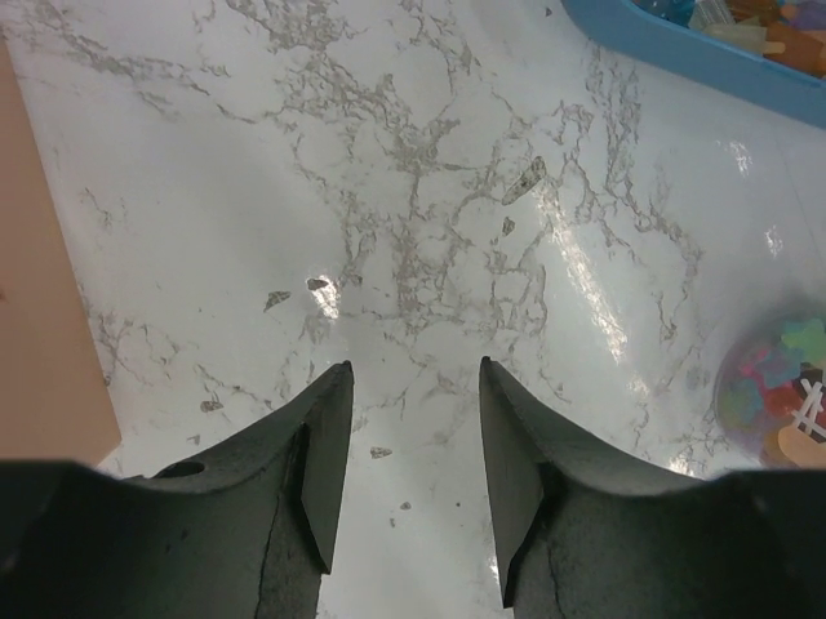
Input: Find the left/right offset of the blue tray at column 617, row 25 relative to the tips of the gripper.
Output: 79 millimeters right
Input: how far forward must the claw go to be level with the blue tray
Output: around 131 millimeters
